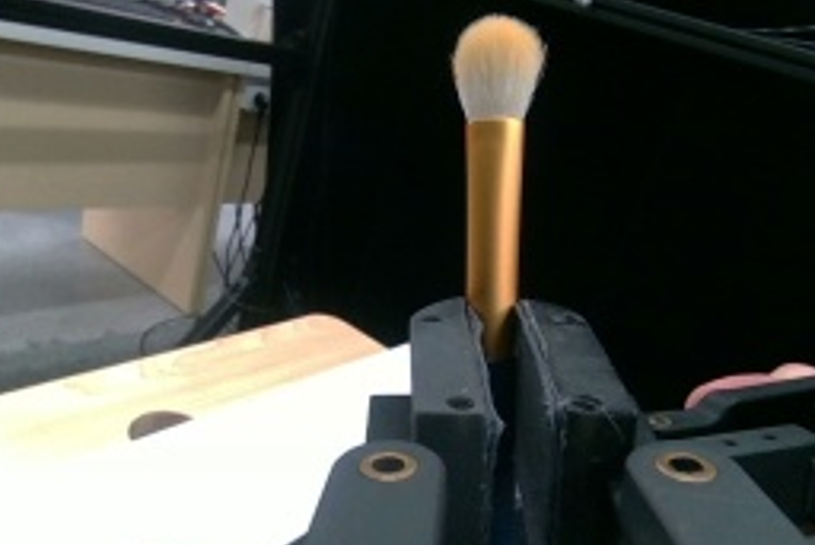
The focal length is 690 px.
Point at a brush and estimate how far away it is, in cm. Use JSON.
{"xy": [501, 49], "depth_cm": 10.9}
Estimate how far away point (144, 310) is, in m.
1.949
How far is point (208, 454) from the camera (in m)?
0.416
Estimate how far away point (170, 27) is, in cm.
115.5
